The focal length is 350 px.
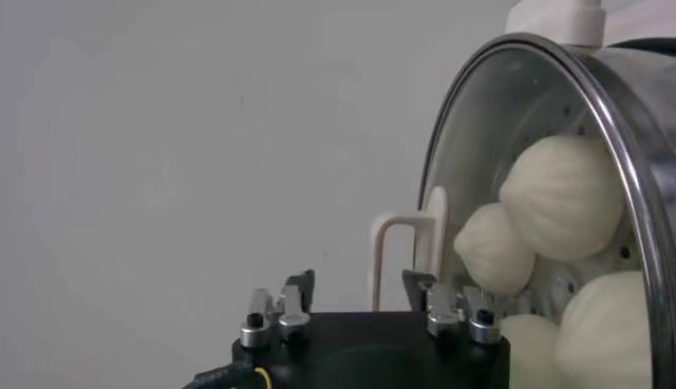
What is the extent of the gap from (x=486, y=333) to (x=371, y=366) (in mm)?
52

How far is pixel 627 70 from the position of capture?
15.3 centimetres

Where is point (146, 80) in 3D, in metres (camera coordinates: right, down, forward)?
(-0.296, -0.177, 0.523)

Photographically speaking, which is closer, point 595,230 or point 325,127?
point 595,230

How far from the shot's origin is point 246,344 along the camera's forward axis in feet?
0.47

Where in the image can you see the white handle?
(376, 259)

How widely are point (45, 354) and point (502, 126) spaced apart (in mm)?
763

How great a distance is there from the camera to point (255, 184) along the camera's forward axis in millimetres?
534

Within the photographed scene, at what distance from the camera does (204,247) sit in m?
0.55

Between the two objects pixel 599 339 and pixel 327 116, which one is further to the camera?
pixel 327 116

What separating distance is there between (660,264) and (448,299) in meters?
0.09

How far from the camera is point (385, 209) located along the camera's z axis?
21.04 inches

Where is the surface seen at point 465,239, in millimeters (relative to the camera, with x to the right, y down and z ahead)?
(107, 36, 298)

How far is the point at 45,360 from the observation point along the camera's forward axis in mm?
577

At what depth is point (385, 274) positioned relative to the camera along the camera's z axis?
0.55m

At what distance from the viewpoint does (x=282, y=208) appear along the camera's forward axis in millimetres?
537

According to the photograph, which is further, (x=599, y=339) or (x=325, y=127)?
(x=325, y=127)

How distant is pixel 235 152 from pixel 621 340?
0.49 metres
